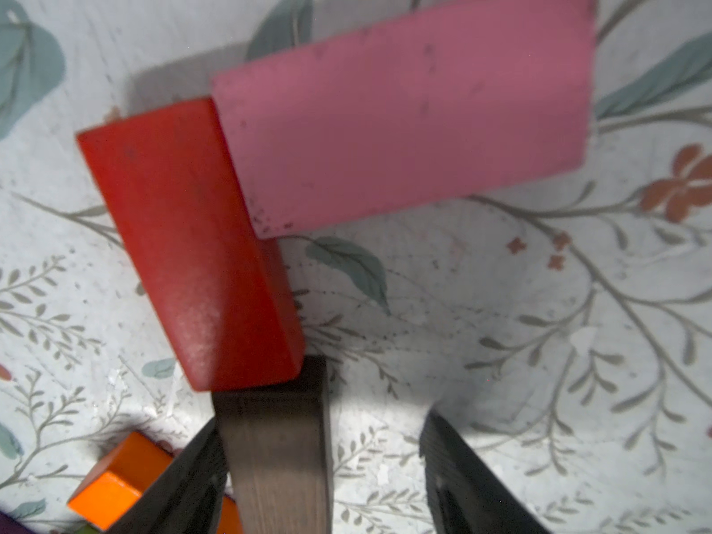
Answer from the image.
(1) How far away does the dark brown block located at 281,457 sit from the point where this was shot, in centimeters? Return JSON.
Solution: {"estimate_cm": 8.2}
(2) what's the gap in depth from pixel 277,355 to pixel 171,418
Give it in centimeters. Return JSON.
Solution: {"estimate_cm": 2.8}
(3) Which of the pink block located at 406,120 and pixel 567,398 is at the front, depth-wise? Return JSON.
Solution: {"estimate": "pink block located at 406,120"}
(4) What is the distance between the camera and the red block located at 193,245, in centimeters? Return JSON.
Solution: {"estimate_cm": 6.0}
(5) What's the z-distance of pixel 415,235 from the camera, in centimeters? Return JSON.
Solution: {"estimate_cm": 7.4}
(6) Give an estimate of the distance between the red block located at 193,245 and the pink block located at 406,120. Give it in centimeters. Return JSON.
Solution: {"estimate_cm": 4.7}
